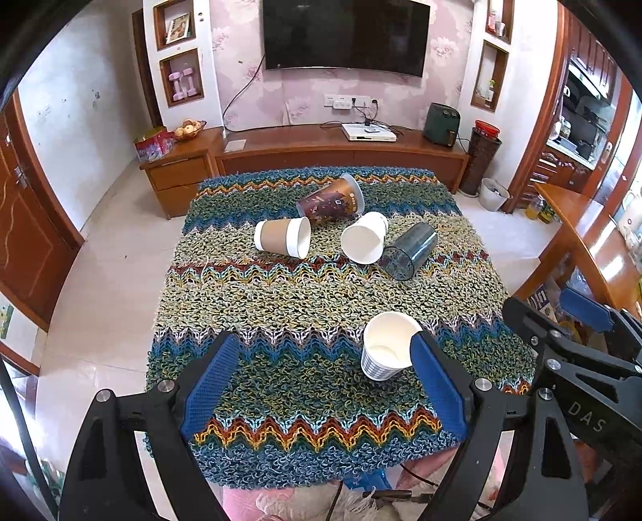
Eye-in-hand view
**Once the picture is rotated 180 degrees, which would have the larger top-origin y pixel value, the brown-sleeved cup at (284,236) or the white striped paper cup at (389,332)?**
The brown-sleeved cup.

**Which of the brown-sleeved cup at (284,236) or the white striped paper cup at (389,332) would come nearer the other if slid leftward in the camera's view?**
The white striped paper cup.

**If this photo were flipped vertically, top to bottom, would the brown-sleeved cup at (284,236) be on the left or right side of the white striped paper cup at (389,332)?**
Left.

